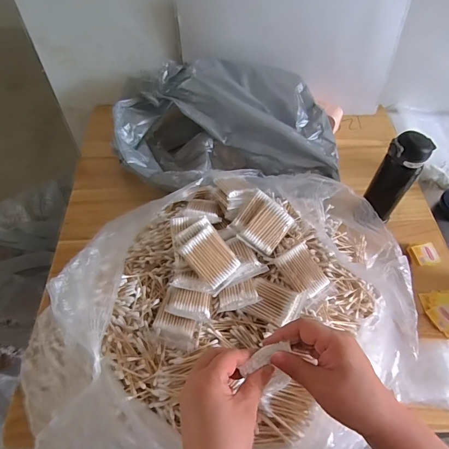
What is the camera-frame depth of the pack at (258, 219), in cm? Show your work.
Opposite edges: (278, 203), (246, 244)
Real size across the line of sight: about 7.9 cm
Apparent size = sqrt((278 - 246)^2 + (244 - 203)^2) = 52 px
Focal length: about 350 px
Distance = focal length * real size / apparent size = 350 * 7.9 / 52 = 53.2 cm
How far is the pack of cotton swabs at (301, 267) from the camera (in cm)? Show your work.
Opposite edges: (287, 250), (316, 295)
Real size across the line of sight: about 7.9 cm
Apparent size = sqrt((316 - 287)^2 + (295 - 250)^2) = 54 px
Distance = focal length * real size / apparent size = 350 * 7.9 / 54 = 51.2 cm
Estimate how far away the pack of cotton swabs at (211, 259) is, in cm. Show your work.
Opposite edges: (184, 229), (227, 280)
Real size across the line of sight: about 9.3 cm
Apparent size = sqrt((227 - 184)^2 + (280 - 229)^2) = 67 px
Distance = focal length * real size / apparent size = 350 * 9.3 / 67 = 48.6 cm
